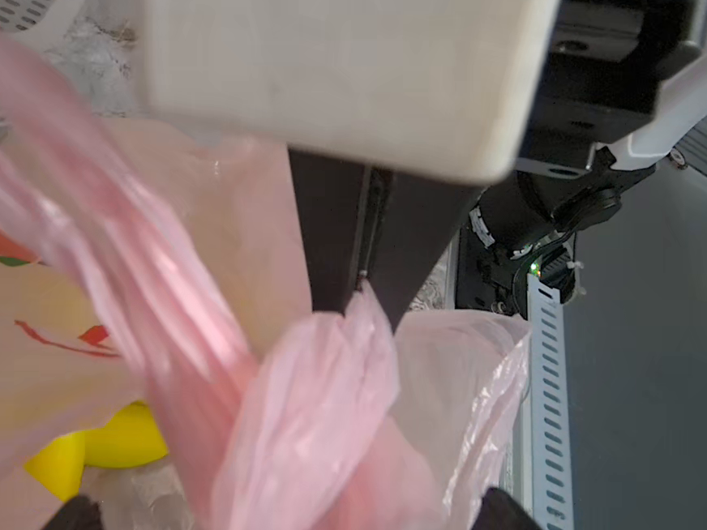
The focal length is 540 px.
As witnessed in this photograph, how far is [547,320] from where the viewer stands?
53.7cm

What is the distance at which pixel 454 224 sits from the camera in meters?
0.111

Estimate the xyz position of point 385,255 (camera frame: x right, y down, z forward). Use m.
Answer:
(0.006, -0.002, 0.115)

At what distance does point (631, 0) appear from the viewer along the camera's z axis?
0.330 feet

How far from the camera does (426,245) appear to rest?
0.373 feet

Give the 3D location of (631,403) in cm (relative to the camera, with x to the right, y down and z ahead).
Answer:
(25.1, 11.6, 55.0)

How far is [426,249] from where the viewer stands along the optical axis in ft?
0.375

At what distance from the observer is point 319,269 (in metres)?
0.115

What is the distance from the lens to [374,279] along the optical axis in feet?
0.387

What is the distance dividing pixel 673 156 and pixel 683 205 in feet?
0.248

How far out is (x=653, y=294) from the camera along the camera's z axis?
0.646 meters

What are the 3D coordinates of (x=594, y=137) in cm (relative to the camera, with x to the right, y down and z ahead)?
(5.7, -2.9, 13.6)

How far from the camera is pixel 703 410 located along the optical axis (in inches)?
23.66
